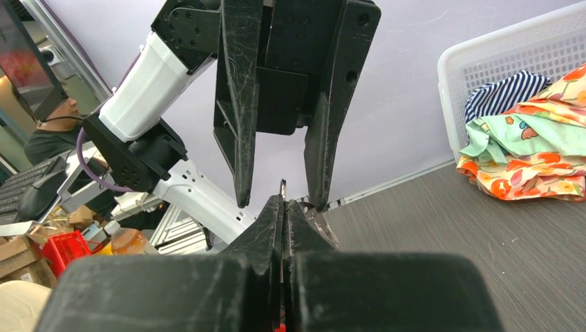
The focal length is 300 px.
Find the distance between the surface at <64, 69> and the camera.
62.7 cm.

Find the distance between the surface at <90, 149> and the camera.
55.4 cm.

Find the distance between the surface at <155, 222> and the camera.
134.6 cm.

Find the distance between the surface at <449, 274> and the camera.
3.3 cm.

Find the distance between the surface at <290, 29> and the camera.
17.7 cm.

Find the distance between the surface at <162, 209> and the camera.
130.5 cm.

